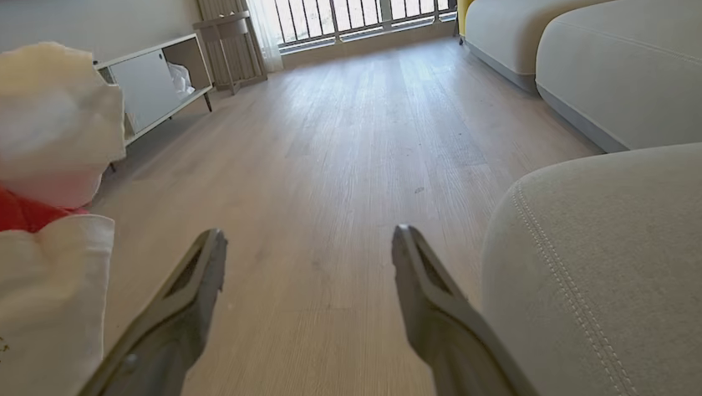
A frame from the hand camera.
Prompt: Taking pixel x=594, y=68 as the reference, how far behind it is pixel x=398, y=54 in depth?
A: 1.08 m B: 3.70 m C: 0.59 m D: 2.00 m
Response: D: 2.00 m

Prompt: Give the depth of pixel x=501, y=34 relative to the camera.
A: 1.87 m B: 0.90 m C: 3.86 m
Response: A: 1.87 m

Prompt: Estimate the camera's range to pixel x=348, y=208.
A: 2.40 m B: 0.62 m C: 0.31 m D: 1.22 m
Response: D: 1.22 m

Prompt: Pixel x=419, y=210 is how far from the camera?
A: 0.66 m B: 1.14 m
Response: B: 1.14 m

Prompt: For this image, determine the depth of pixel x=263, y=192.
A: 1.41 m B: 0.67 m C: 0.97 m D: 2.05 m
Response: A: 1.41 m

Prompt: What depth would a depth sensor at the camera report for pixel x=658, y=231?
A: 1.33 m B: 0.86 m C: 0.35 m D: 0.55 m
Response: C: 0.35 m

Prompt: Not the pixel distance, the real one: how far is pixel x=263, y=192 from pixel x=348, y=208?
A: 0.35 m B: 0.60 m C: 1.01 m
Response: A: 0.35 m

